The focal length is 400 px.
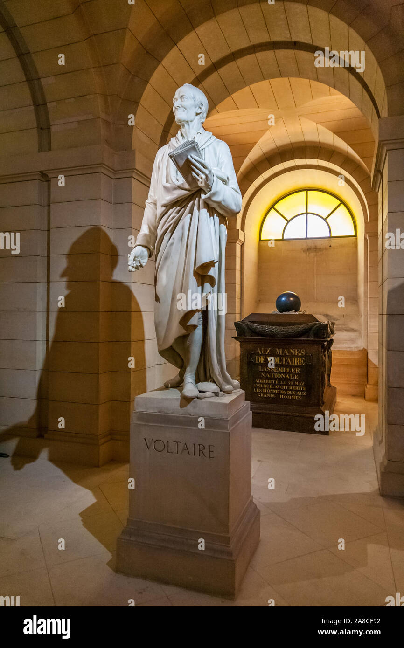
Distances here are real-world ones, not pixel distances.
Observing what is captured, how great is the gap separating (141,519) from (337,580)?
53.4 inches

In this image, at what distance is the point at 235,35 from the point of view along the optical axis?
16.4ft

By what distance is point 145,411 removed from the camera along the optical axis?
2.71 meters

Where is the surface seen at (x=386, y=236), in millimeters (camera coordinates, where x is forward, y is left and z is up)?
(4062, -1874, 891)

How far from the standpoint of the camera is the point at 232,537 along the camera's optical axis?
8.30 feet

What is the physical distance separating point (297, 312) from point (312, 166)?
4.31m

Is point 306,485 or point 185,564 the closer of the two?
point 185,564

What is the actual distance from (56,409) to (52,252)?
1.90 m

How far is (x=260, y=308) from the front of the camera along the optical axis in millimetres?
11703

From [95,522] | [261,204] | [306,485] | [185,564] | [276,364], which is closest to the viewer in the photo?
[185,564]

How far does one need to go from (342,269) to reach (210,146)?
911 cm

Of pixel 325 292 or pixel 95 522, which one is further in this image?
pixel 325 292

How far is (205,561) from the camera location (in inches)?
98.1

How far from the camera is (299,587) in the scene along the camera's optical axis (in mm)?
2551

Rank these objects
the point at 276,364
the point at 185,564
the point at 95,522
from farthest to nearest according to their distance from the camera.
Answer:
1. the point at 276,364
2. the point at 95,522
3. the point at 185,564

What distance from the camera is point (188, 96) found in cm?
278

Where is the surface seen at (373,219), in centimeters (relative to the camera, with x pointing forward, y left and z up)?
(827, -356, 216)

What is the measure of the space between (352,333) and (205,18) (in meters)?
7.71

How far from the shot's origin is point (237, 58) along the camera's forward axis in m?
5.33

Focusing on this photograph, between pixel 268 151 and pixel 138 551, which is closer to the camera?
pixel 138 551

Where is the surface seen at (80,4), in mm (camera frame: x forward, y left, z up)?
(4418, 1341, 3536)

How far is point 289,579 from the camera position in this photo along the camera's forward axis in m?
2.63

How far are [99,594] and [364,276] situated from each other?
27.4 feet
